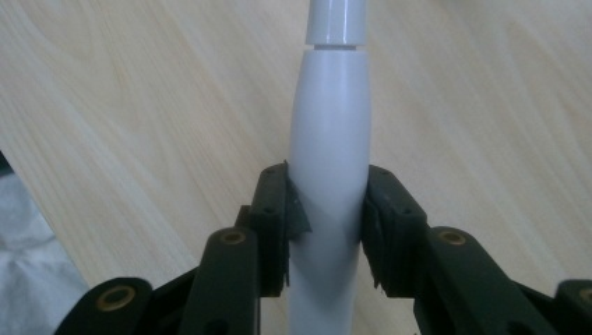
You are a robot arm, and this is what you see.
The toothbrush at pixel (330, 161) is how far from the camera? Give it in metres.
Along the camera's viewing axis, the toothbrush at pixel (330, 161) is 0.082 metres out.
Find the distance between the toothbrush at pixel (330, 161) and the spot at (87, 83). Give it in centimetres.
The Euclidean distance from the toothbrush at pixel (330, 161) to the spot at (87, 83) measures 14.6 centimetres.
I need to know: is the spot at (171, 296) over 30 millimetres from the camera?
Yes.
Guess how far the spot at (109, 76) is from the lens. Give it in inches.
The spot at (109, 76) lies at roughly 6.2 inches from the camera.
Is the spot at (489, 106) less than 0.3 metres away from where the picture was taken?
Yes.
